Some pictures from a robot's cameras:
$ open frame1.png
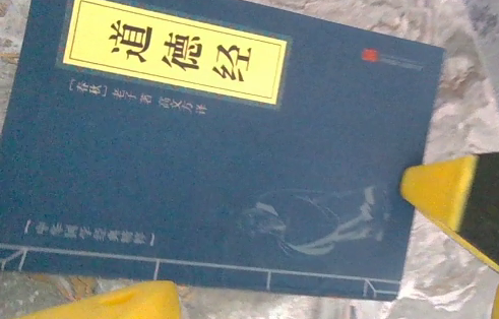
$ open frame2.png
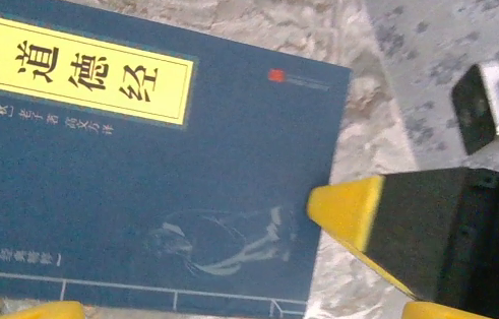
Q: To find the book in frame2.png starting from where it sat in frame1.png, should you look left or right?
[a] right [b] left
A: b
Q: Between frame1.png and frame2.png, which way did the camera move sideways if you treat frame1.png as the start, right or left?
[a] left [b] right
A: b
